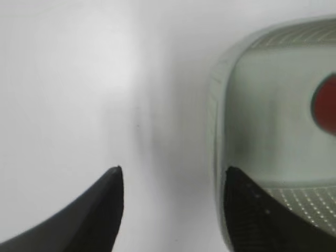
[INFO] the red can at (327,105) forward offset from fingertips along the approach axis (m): 0.110
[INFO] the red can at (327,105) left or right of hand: right
